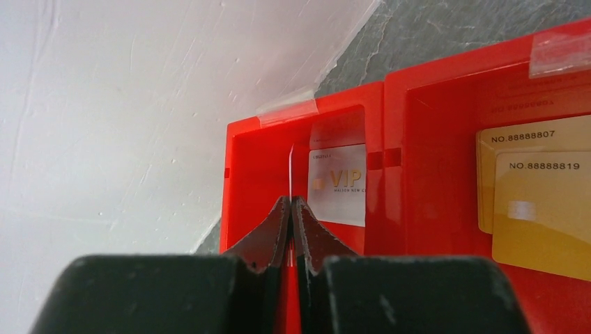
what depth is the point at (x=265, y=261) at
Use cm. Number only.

7.2

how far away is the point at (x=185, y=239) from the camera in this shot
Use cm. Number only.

37.1

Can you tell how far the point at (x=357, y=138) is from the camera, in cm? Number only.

21.0

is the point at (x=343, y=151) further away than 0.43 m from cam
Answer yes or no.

no

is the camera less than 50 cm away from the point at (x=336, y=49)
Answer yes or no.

yes

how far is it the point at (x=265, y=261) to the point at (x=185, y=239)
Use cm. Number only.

33.2

